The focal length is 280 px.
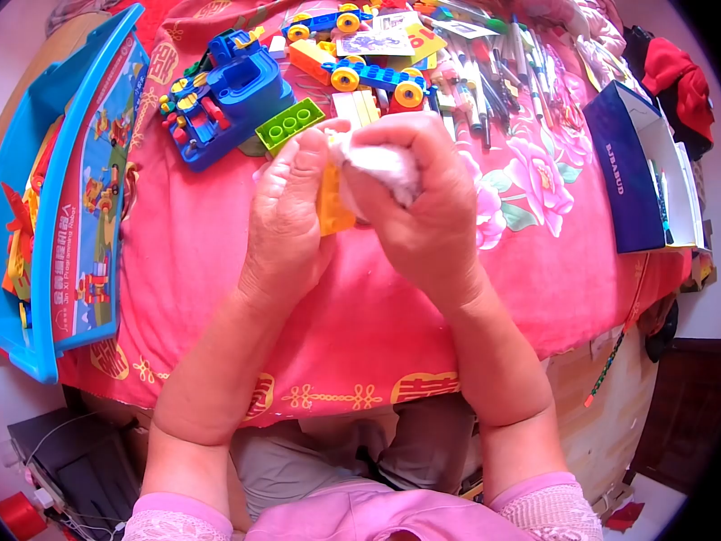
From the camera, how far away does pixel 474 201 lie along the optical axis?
13.5 cm

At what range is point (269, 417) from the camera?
0.256 m

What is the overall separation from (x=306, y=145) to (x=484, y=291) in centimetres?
14.8

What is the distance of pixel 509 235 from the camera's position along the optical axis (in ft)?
0.804

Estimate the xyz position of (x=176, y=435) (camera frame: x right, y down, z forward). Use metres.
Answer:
(-0.158, 0.150, 0.172)

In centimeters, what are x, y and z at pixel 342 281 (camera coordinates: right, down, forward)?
(-1.5, 0.9, 23.1)

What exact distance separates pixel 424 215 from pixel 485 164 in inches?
7.08

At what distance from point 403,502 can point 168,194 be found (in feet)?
1.323

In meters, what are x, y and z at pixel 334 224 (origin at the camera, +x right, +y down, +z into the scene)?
(-0.016, -0.029, 0.175)

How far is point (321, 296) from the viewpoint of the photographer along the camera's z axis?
0.750 feet

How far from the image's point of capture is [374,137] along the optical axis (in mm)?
134

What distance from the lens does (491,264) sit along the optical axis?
0.248 metres

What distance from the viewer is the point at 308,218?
0.496ft

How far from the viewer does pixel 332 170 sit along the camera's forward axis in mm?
155

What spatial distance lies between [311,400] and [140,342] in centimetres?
19.3

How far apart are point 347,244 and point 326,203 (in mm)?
74

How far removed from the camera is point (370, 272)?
236 mm

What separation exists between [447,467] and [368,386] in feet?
0.692
